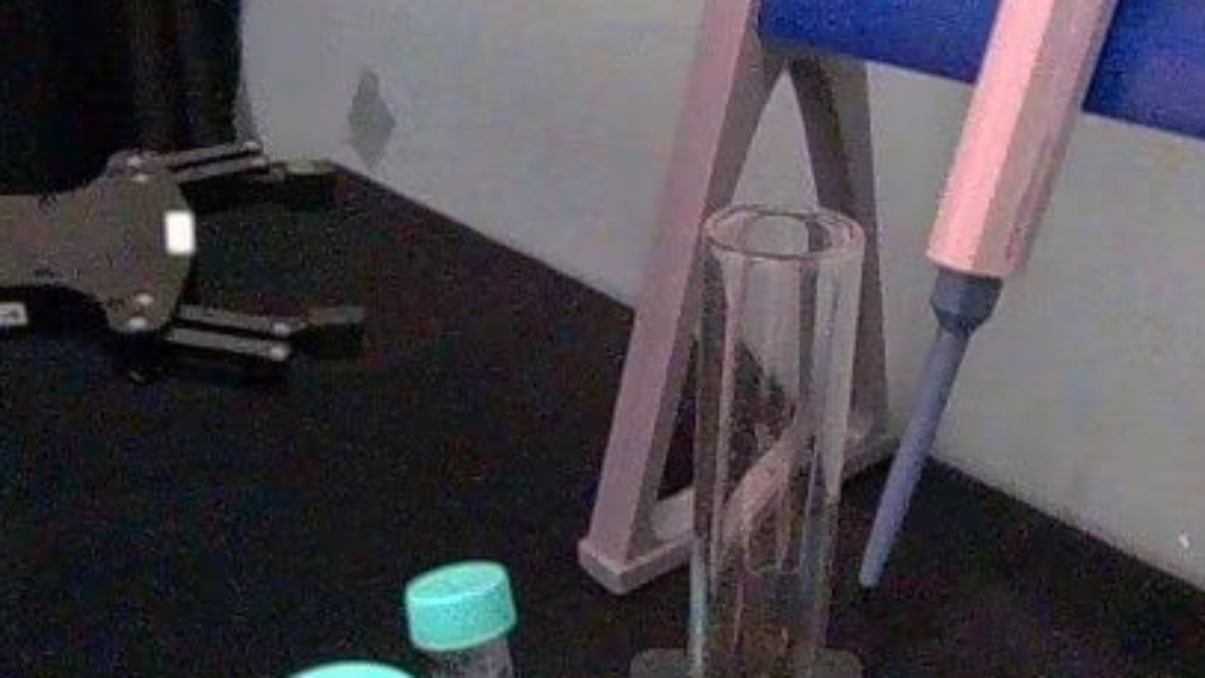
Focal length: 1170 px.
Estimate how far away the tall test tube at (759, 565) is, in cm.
12.9
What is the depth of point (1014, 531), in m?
0.478
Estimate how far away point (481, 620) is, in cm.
23.3
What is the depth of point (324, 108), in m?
0.897
